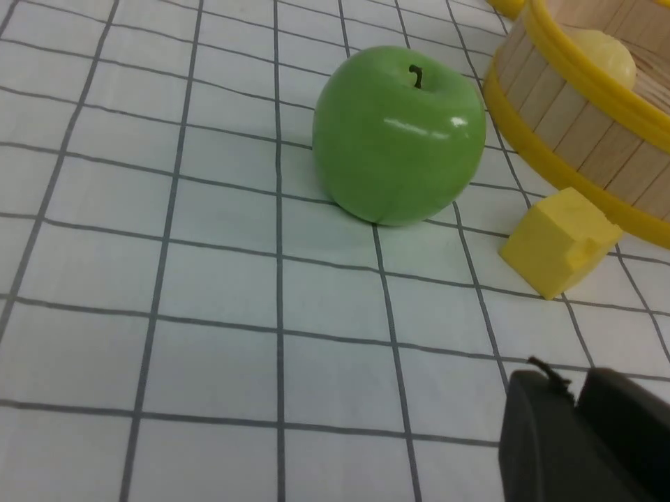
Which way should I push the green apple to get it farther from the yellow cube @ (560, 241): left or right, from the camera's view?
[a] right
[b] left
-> b
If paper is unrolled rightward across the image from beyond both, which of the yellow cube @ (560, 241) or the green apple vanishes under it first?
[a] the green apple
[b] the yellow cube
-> a
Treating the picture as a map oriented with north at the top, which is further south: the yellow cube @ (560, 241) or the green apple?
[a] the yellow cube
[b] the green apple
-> a
